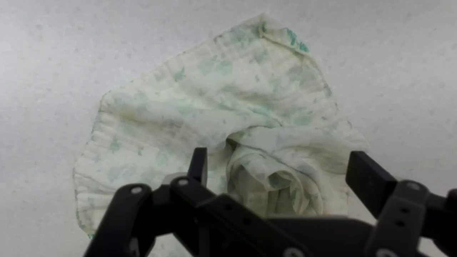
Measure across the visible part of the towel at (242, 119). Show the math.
True span: about 20.2 cm
Opposite edges: (91, 132), (339, 111)
Span in the image = sqrt((339 - 91)^2 + (132 - 111)^2) = 249 px
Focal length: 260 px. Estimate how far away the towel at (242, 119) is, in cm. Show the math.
Depth = focal length * true span / span in the image = 260 * 20.2 / 249 = 21.1 cm
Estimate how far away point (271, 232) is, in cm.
7.7
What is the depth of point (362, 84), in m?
0.20
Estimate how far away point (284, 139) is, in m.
0.19
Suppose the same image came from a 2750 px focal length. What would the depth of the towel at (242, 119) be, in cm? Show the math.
Depth = focal length * true span / span in the image = 2750 * 20.2 / 249 = 223.1 cm
